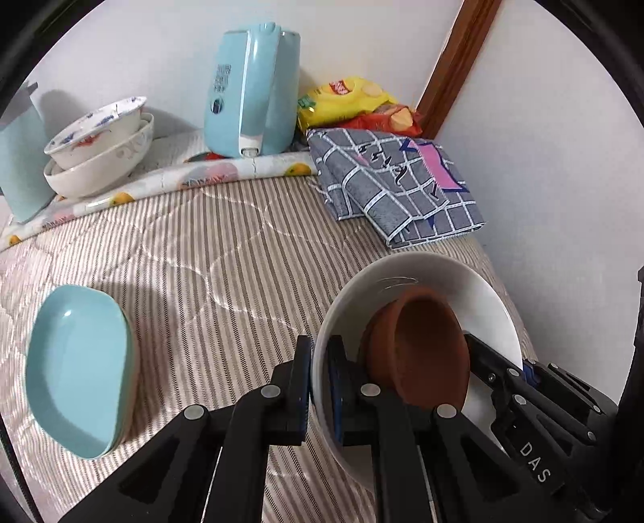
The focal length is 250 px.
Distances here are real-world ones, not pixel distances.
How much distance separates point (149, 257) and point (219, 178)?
13.3cm

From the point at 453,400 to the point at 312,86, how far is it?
52.5 cm

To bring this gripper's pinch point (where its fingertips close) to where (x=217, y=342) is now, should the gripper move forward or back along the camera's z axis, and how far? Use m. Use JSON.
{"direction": "forward", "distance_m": 0.067}

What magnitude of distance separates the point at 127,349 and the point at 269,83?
276 millimetres

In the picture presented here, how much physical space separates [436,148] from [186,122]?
0.464 meters

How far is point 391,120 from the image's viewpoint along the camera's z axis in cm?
33.3

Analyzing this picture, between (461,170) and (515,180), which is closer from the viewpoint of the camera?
(515,180)

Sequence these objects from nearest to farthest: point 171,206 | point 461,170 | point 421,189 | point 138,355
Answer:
point 138,355
point 171,206
point 421,189
point 461,170

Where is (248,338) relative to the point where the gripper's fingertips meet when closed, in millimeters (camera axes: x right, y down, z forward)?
(-60, 16, 75)

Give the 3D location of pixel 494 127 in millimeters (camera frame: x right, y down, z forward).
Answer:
(372, -323, 349)

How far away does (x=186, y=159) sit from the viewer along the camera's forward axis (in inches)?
12.15

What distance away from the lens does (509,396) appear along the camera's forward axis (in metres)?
0.078

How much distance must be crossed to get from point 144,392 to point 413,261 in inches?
8.87

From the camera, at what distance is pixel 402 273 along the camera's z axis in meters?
0.121

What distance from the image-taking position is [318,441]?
17.2 centimetres

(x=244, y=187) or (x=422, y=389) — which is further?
(x=244, y=187)

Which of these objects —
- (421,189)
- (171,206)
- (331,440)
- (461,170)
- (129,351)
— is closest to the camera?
(331,440)

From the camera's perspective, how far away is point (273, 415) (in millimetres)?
71

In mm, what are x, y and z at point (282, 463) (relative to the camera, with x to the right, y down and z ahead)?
(-28, 146, 157)

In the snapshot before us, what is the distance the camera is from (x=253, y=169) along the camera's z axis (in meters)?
0.290

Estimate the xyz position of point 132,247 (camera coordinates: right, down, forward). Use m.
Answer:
(-0.208, -0.037, 0.220)

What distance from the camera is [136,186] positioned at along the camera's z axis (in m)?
0.237

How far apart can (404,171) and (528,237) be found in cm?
30.4

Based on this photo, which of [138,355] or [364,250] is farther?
[364,250]

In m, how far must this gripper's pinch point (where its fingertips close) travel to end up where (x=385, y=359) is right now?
0.047

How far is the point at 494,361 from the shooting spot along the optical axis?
0.347 ft

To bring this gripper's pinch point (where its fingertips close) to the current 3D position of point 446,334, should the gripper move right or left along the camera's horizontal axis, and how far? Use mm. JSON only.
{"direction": "right", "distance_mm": 74}
